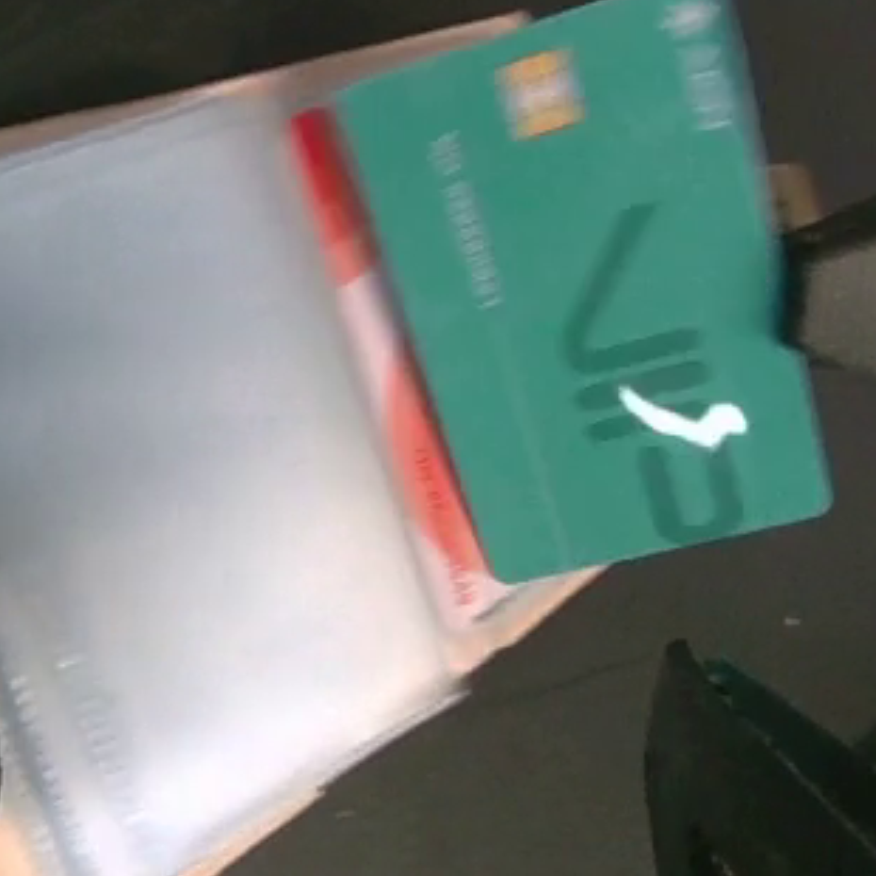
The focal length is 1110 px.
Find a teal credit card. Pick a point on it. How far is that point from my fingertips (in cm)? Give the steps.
Where the fingertips would meet: pixel (323, 714), depth ≈ 9.6 cm
Teal credit card: pixel (560, 179), depth ≈ 15.6 cm
Forward = object depth − fingertip depth = 15.6 − 9.6 = 6.0 cm
Right of the fingertips ≈ 3.4 cm
Down from the fingertips ≈ -5.4 cm
Total distance = √(forward² + right² + down²) = √(6.0² + 3.4² + (-5.4)²) = 8.8 cm
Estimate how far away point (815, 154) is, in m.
0.283
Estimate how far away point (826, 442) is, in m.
0.270
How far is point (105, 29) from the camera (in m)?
0.160
